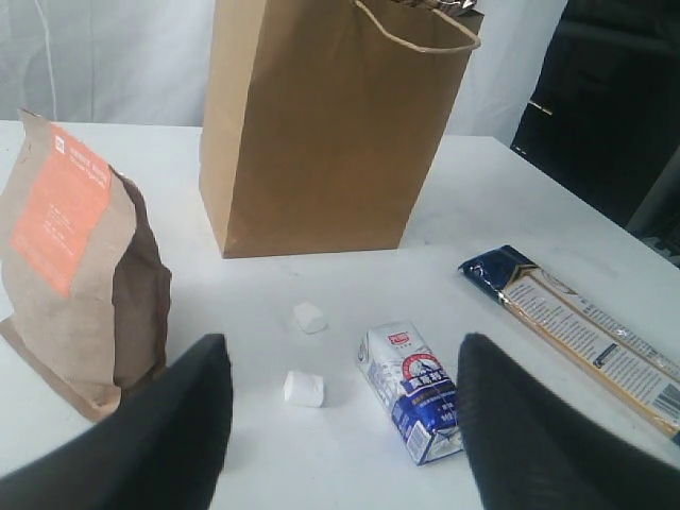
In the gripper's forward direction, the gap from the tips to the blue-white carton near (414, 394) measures 220 mm.
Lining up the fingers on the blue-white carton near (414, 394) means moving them 54 mm to the right and 178 mm down.
